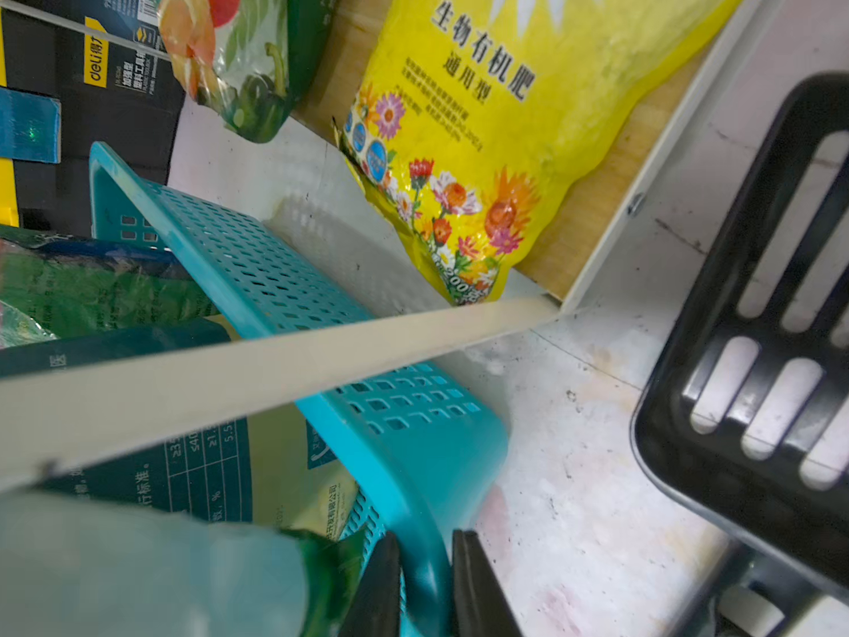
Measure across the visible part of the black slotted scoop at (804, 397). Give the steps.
Real size ≈ 13.4 cm
Endpoints: (804, 81), (804, 611)
Size in the image = 611 − 81 = 530 px
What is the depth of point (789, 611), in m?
0.114
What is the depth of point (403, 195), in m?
0.142
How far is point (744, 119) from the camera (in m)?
0.123
